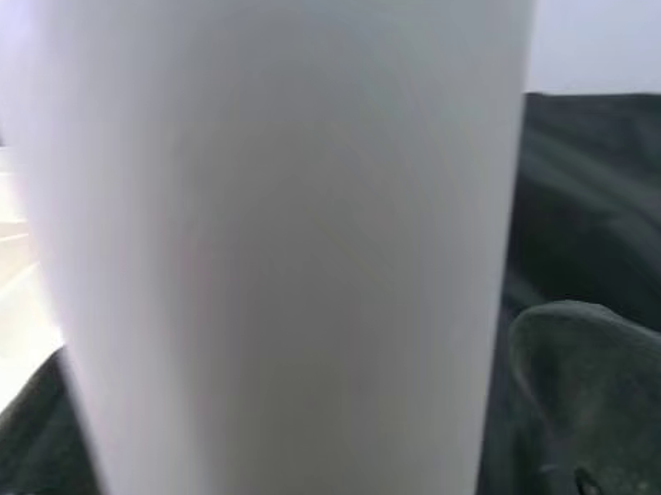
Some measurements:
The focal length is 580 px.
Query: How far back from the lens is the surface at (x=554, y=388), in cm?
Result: about 7.1 centimetres
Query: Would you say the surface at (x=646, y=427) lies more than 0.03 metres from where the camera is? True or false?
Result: true
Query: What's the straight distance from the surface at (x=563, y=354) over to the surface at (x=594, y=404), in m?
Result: about 0.008 metres
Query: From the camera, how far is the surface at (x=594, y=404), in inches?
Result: about 2.9 inches
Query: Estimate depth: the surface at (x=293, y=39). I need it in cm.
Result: about 4.1 centimetres
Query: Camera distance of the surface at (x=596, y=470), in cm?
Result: about 7.0 centimetres
